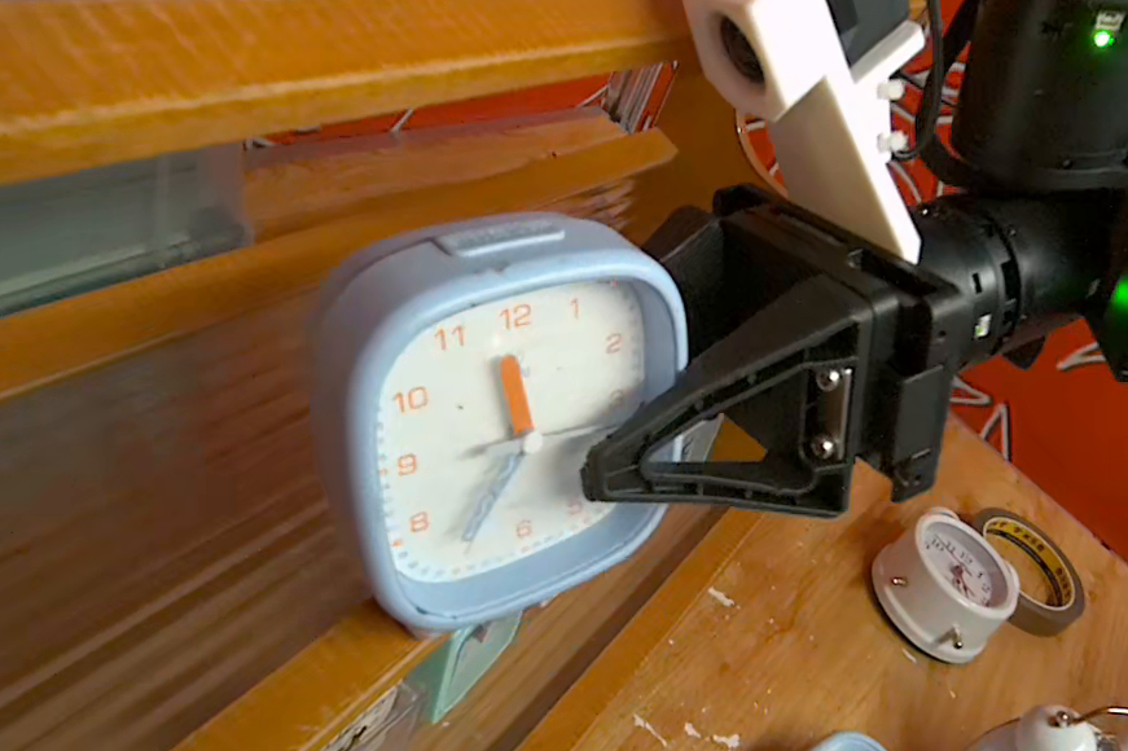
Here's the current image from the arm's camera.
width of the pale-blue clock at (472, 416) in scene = 3.8 inches.
